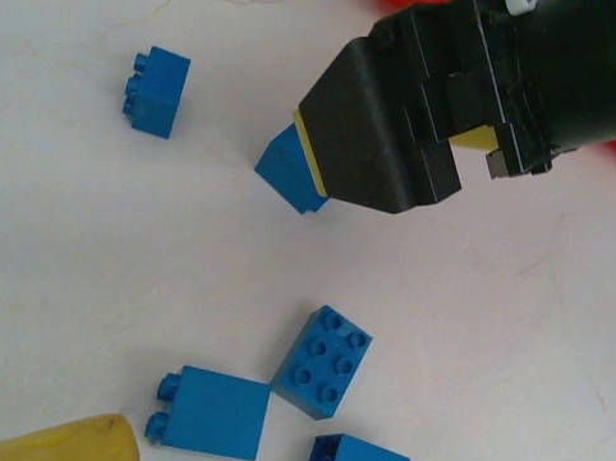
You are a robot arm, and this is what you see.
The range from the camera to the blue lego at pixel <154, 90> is 240 millimeters.
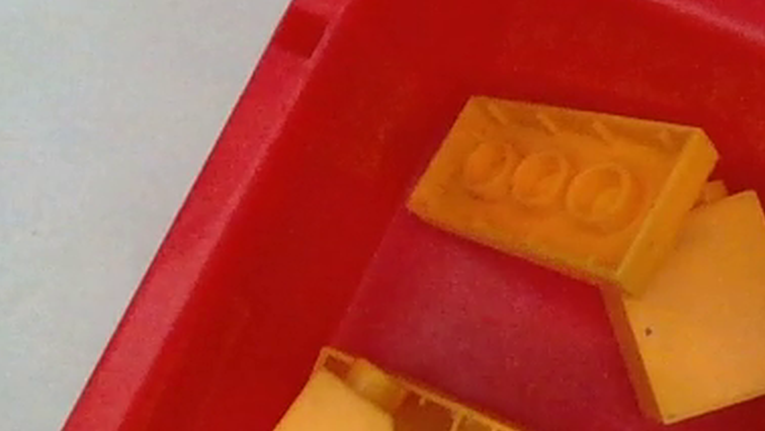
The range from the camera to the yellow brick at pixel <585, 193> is 156 millimeters.
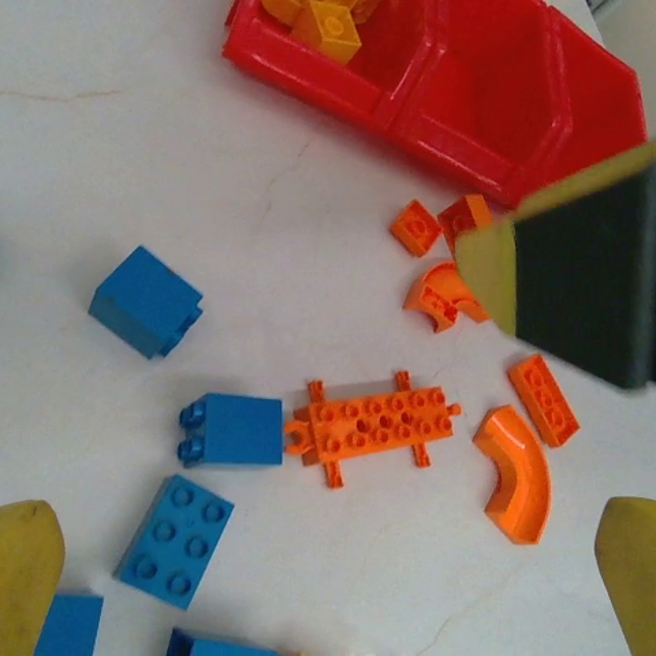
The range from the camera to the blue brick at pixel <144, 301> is 244 millimeters.
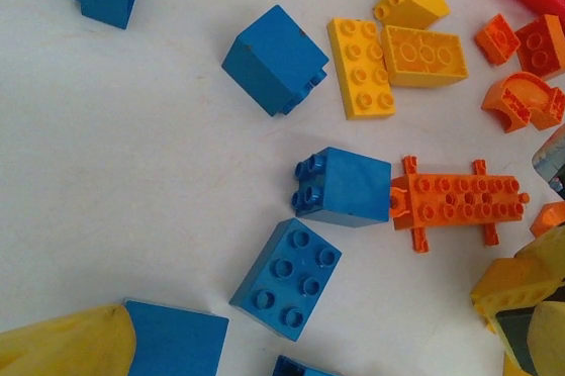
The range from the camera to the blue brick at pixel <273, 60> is 190 millimeters.
